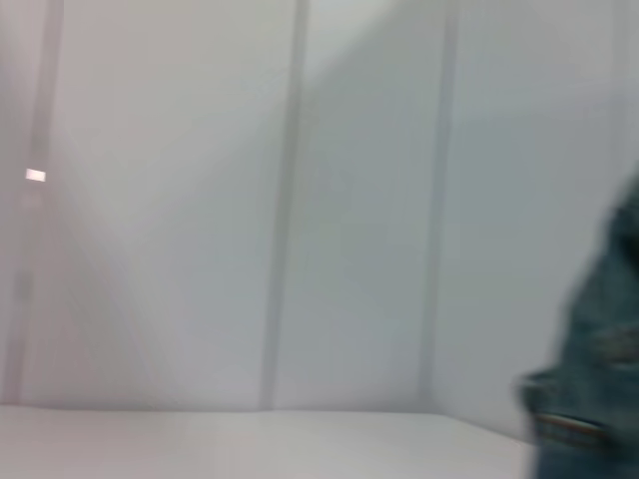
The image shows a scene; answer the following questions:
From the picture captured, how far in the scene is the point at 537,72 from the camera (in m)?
1.071

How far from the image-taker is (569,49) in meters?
1.037

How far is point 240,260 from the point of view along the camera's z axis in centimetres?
101.9

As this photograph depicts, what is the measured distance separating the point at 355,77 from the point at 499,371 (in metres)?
0.586

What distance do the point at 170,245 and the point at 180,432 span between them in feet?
0.955

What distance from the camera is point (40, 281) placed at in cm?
88.4

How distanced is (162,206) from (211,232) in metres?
0.089

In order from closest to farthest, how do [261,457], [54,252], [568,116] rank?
[261,457]
[54,252]
[568,116]

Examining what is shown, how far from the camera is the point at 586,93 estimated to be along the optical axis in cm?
100.8

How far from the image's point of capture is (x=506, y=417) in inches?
42.00

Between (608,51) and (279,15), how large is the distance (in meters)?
0.539

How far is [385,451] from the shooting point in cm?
85.1

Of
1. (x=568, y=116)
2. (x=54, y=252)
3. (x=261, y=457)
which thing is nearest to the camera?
(x=261, y=457)

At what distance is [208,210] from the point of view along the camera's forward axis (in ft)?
3.249

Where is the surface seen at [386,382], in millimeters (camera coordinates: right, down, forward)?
(141, 267, 1160)

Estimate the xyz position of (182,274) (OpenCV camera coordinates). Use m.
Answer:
(-0.210, 0.052, 0.976)

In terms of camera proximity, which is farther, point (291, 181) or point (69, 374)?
point (291, 181)

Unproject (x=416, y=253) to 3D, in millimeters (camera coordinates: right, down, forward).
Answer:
(204, 22, 1192)

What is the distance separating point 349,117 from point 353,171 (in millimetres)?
97

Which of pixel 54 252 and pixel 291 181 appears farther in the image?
pixel 291 181

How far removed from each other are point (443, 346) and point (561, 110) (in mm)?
471

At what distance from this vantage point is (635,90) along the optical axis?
0.956m

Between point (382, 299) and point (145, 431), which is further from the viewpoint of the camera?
point (382, 299)
